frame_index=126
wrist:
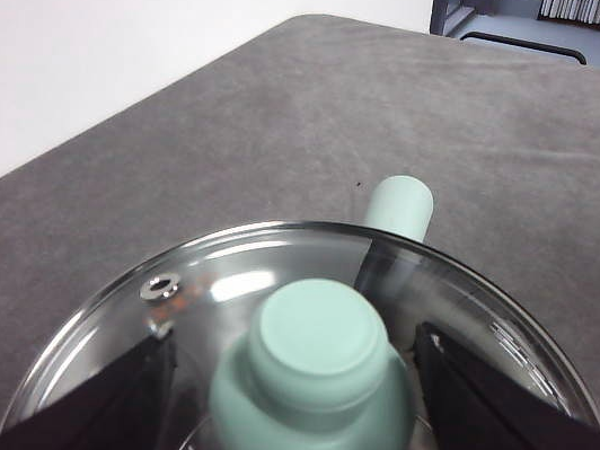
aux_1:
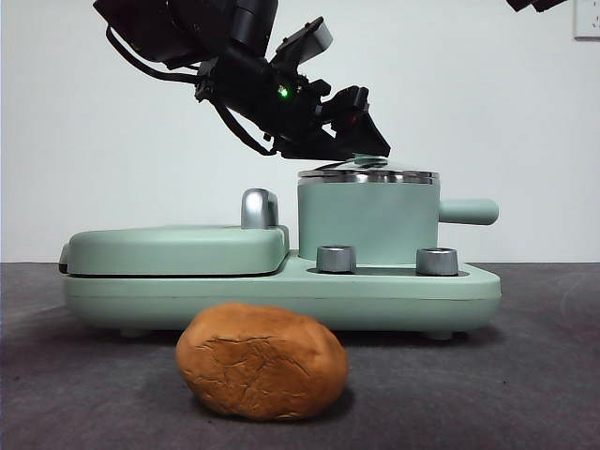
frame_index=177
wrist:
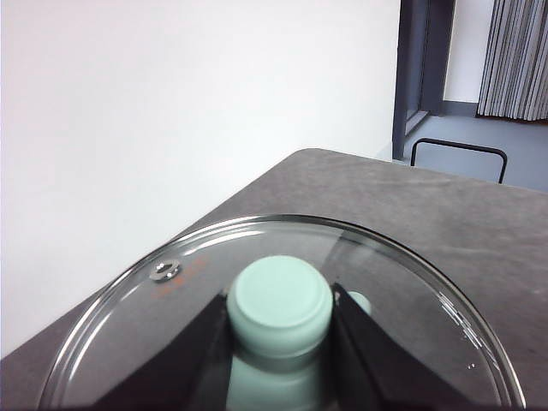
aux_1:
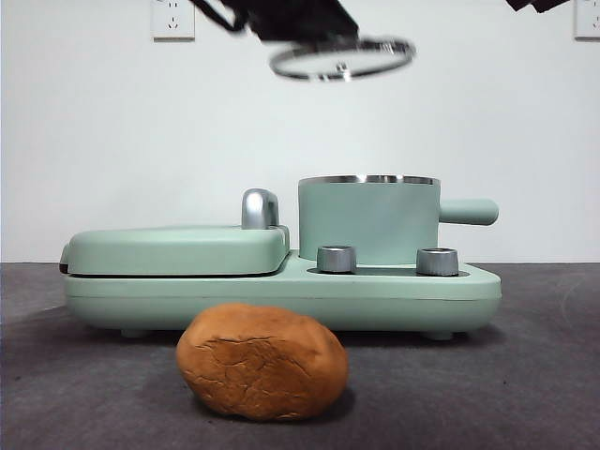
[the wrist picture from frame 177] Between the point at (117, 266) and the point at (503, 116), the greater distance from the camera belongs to the point at (503, 116).
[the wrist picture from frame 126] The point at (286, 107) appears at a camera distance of 57.3 centimeters.
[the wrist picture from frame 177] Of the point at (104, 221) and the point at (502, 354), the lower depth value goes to the point at (502, 354).
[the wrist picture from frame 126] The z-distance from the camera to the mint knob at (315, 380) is 10.3 centimeters.
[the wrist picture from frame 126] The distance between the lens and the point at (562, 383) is 14.5 centimeters.
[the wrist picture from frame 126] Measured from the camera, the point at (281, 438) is 11.2 centimeters away.
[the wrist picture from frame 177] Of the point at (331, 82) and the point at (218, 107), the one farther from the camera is the point at (331, 82).
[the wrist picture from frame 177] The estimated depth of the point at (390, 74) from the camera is 130.9 centimeters.
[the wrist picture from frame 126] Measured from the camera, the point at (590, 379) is 31.3 centimeters away.
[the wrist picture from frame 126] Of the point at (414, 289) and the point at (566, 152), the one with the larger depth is the point at (566, 152).
